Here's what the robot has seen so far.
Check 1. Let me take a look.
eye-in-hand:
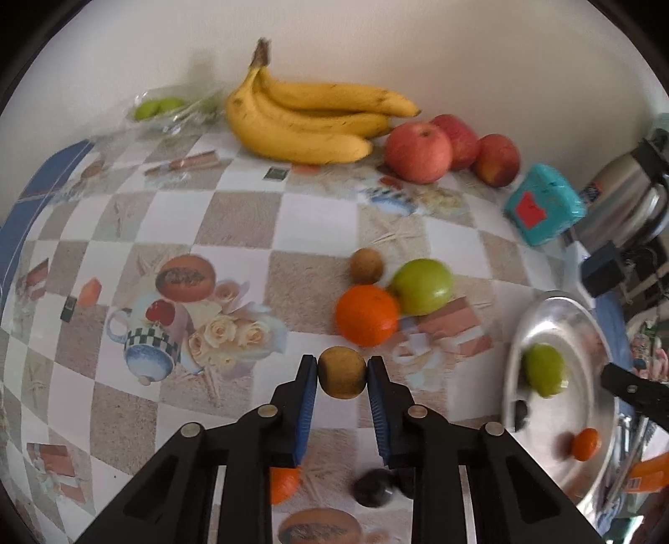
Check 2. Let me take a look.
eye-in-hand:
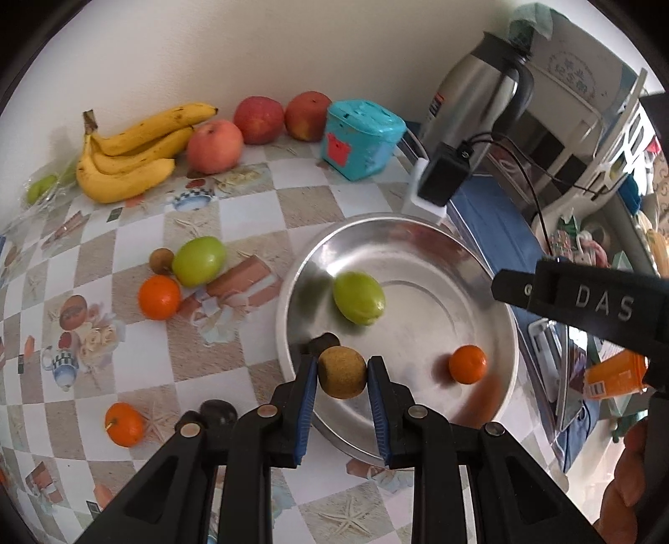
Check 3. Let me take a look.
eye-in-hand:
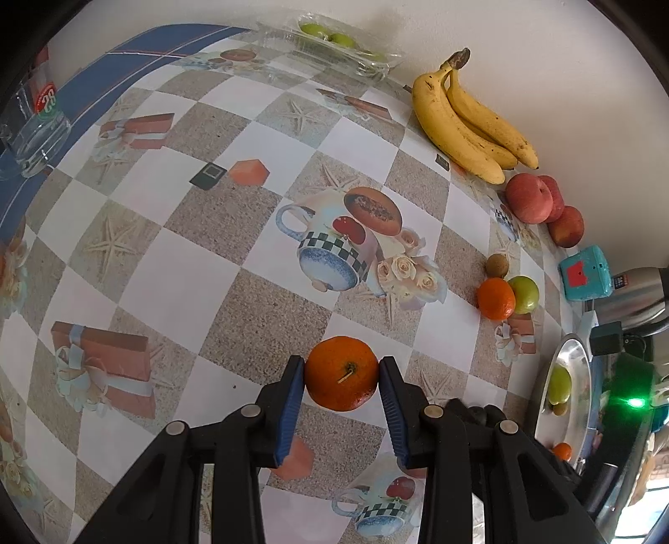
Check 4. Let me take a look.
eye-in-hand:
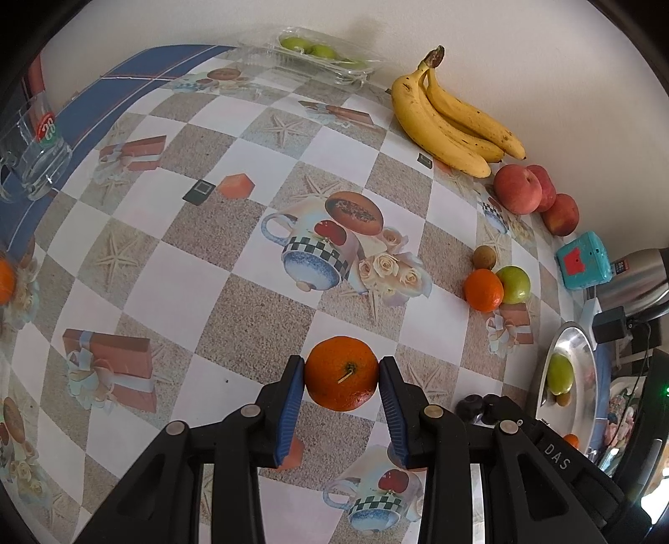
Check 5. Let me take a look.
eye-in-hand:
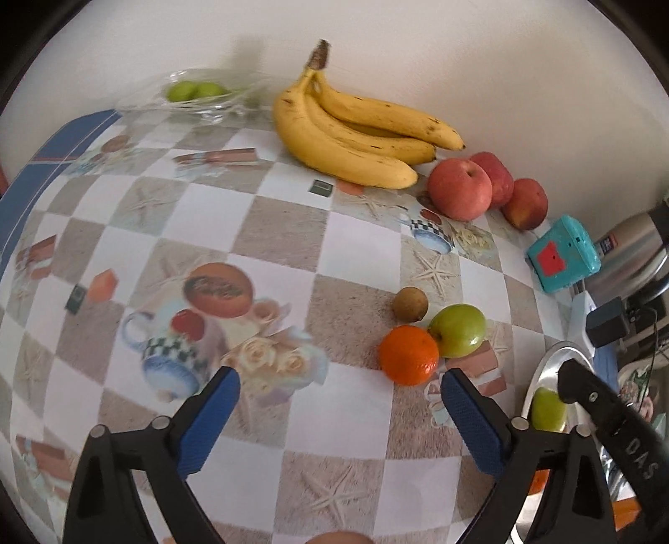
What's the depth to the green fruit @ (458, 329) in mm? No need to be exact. Close to 158 millimetres.
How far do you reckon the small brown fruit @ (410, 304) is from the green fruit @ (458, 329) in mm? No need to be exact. It's about 38 millimetres.
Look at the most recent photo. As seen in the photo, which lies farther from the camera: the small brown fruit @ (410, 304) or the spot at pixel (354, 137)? Looks like the spot at pixel (354, 137).
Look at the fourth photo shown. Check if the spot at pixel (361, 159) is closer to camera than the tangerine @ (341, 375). no
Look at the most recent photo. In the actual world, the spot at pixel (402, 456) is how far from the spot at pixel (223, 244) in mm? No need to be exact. 197 millimetres
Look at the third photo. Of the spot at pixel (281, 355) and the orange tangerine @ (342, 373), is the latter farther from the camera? no
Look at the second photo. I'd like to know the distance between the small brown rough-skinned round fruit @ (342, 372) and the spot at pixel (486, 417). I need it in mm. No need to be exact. Estimated: 166 millimetres.
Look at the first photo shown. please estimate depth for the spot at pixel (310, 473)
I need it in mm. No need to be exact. Looks like 128 millimetres.
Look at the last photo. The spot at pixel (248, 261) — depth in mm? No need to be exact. Depth: 176 millimetres.
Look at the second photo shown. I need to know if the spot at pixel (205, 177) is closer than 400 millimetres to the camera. yes
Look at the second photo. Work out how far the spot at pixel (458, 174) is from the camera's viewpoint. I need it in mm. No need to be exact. Looks like 228 millimetres.
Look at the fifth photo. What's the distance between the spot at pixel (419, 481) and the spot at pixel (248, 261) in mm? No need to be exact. Estimated: 199 millimetres.
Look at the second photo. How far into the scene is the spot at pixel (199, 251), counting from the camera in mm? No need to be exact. The depth is 186 millimetres.
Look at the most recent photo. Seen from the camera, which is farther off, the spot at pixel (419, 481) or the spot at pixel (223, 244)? Farther: the spot at pixel (223, 244)
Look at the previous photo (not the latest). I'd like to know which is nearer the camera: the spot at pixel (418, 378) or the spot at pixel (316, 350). The spot at pixel (316, 350) is closer to the camera.
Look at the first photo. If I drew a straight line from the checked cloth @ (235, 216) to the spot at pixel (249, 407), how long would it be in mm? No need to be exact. roughly 147 millimetres
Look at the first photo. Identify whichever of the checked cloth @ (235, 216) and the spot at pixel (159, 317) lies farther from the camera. I think the checked cloth @ (235, 216).
